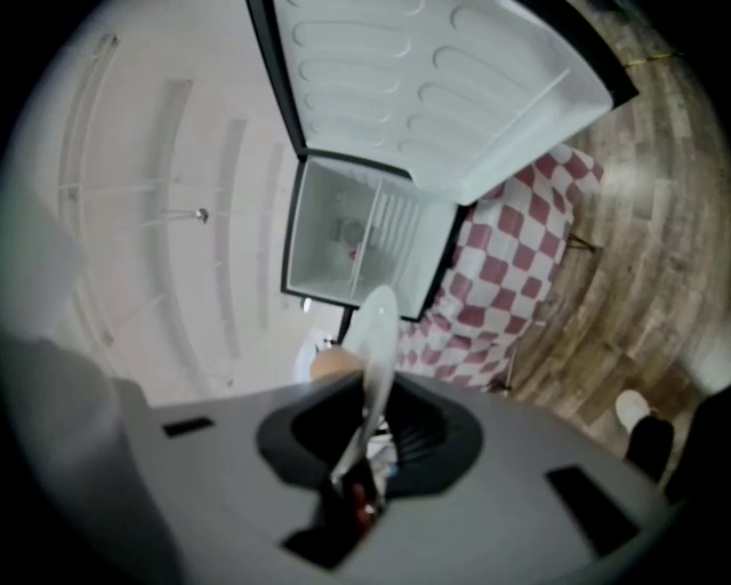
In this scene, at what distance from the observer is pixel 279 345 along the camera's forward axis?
3102 millimetres

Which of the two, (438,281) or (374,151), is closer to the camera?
(374,151)

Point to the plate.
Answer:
[375,343]

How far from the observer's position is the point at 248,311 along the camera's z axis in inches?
122.29

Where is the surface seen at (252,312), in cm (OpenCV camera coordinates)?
(-237.4, 47.6, 312.3)

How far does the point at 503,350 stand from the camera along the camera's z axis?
492 mm

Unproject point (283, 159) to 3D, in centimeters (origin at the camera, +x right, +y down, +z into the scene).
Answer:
(-153.3, -233.9, 248.1)

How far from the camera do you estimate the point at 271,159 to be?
2394 mm

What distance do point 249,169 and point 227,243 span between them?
1409 mm

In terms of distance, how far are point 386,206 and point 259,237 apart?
10.303 ft

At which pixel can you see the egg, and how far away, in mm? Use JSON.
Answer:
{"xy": [331, 363], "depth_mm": 124}

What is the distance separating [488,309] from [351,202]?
0.561 meters

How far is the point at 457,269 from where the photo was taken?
436 millimetres

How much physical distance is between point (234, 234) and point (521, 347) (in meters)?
4.005

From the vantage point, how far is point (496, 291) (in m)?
0.397

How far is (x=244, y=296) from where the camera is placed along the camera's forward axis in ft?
9.913

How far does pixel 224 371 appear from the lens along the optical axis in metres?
2.498

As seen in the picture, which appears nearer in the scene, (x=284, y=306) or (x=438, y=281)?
(x=438, y=281)

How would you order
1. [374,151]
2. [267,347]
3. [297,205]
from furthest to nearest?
[267,347] → [297,205] → [374,151]
